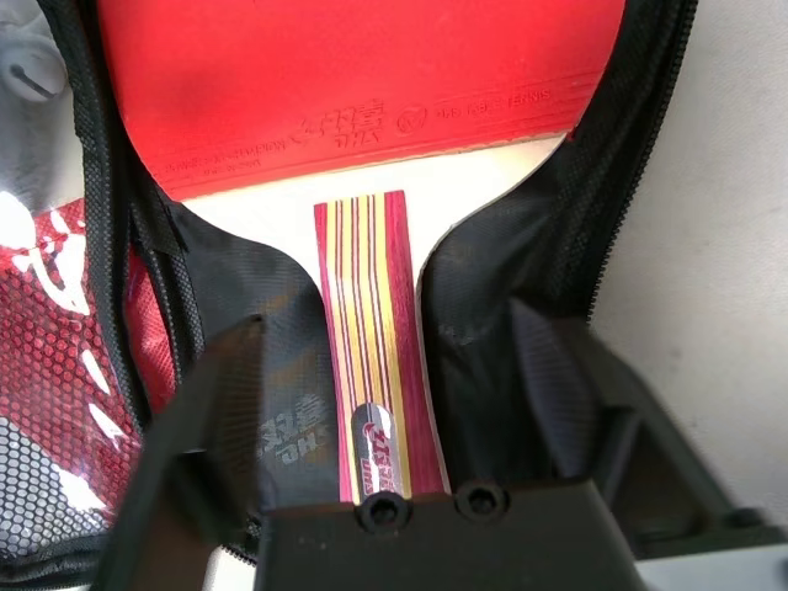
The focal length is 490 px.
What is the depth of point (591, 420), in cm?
8.9
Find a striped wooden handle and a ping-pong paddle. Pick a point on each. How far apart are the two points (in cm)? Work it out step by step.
Striped wooden handle: at (389, 448), depth ≈ 13.1 cm
Ping-pong paddle: at (244, 95), depth ≈ 13.0 cm
Offset across the image ≈ 10.3 cm
Depth offset = 13.1 - 13.0 = 0.1 cm
Straight-line distance = √(offset across the image² + depth offset²) = √(10.3² + 0.1²) = 10.3 cm
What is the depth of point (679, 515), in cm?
7.4
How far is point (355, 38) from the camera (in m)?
0.120
